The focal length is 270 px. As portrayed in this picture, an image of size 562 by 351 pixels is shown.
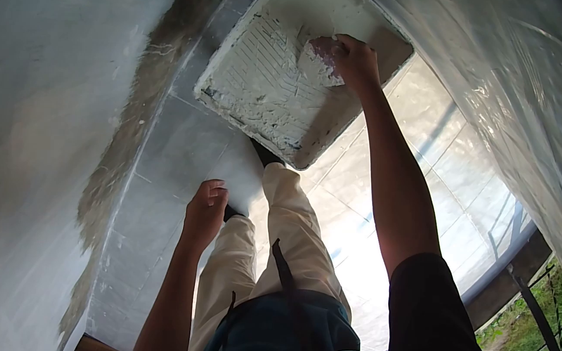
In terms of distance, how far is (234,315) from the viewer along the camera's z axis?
0.439 m

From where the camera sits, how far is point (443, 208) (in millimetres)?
1196

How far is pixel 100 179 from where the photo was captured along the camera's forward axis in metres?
0.674

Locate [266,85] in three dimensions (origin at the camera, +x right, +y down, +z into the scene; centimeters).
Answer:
(-2.4, -17.5, 49.8)

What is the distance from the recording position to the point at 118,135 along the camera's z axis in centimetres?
63.8

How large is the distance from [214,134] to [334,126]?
61.3 cm

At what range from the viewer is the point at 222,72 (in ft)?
1.570

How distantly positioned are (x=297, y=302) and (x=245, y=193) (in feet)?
2.446

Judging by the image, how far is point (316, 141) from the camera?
1.794 feet

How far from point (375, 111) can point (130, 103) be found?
58.6 cm

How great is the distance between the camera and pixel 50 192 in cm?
36.0

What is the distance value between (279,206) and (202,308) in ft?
1.151

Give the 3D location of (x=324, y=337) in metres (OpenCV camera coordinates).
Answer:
(0.079, 0.246, 0.356)

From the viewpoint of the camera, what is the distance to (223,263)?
76.7cm

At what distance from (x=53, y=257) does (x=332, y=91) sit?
0.806 m

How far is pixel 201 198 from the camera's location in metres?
0.417

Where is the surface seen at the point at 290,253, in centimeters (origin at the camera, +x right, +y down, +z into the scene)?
(2.4, 16.4, 54.9)
